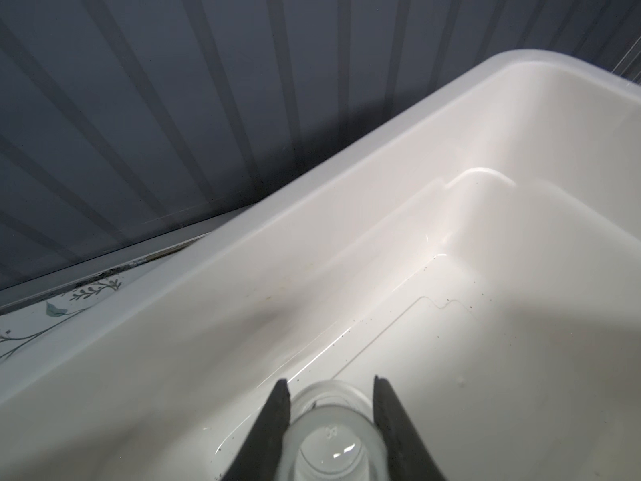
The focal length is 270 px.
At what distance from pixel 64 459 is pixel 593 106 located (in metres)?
0.28

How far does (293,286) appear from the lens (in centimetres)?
14.8

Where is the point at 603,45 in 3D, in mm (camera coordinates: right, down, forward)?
(390, -251, 356)

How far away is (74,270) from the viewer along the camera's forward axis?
1.015ft

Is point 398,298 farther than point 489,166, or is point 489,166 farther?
point 398,298

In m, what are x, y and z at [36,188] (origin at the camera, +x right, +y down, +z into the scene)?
(-0.249, -0.043, 0.248)

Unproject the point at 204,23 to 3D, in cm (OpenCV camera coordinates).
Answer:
(-8.2, -14.5, 19.7)

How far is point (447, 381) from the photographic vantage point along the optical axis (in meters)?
0.22

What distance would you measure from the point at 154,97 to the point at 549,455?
1.301ft

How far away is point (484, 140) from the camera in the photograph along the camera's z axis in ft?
0.56

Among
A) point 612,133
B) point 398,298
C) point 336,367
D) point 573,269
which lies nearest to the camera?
point 612,133

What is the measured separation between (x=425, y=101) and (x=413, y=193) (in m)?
0.05

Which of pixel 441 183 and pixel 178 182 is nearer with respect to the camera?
pixel 441 183

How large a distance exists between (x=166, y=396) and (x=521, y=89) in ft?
0.79

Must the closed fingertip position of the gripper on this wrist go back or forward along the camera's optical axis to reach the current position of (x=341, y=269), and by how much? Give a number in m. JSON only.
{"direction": "forward", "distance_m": 0.076}

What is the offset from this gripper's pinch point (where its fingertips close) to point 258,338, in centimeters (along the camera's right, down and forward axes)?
(-4.0, 0.4, 6.9)

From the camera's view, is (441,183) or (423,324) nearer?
(441,183)

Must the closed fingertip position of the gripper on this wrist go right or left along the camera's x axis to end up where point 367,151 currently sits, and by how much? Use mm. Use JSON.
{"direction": "right", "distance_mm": 18}

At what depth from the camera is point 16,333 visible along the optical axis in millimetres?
272

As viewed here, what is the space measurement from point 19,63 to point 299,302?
0.758 ft

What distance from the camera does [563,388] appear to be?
0.692ft

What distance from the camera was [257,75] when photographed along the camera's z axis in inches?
9.31

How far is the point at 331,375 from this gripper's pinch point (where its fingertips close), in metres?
0.14

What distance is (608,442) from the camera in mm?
193

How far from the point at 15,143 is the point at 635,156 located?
15.63 inches

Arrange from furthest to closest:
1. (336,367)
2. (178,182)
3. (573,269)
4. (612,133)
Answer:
1. (178,182)
2. (336,367)
3. (573,269)
4. (612,133)

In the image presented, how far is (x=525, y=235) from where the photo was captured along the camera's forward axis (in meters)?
0.19
